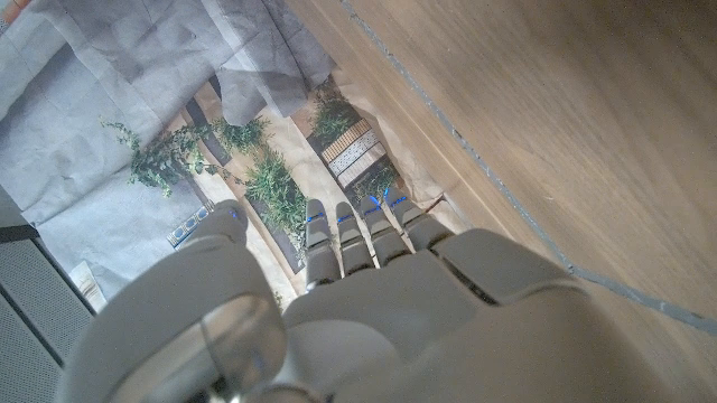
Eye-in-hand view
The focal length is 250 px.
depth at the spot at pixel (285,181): 57 cm
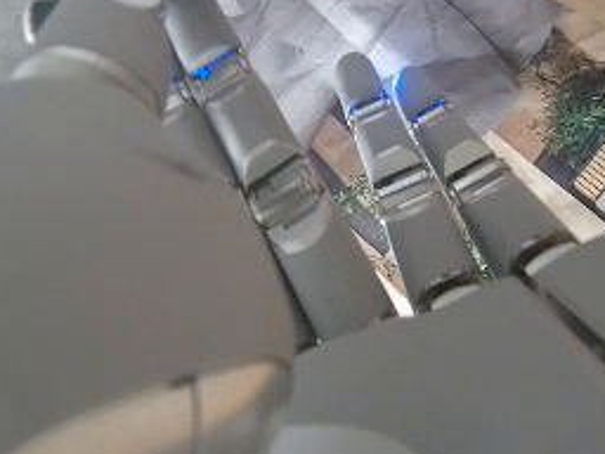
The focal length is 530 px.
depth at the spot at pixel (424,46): 65 cm
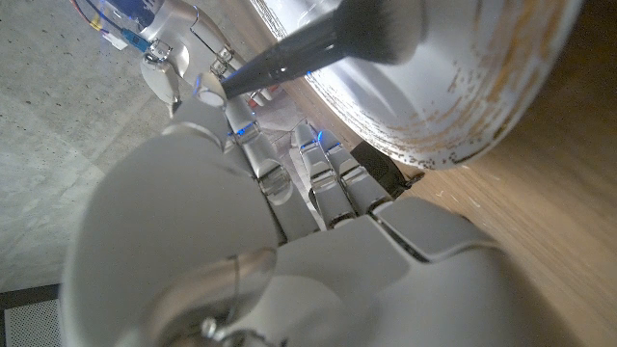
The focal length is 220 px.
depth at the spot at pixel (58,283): 120 cm
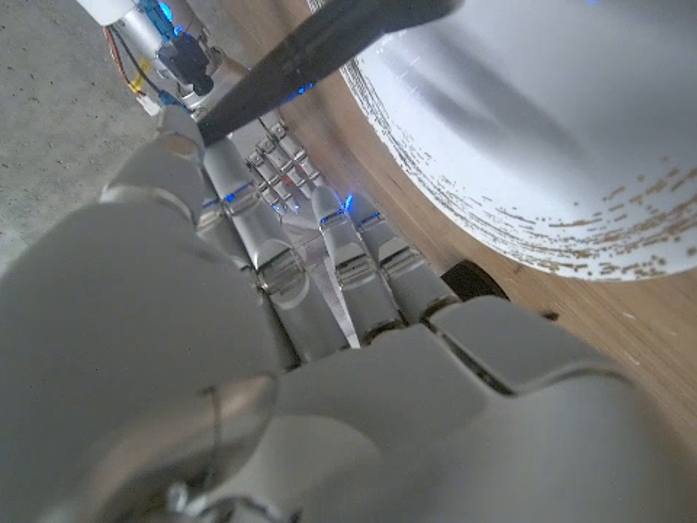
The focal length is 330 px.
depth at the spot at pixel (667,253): 11 cm
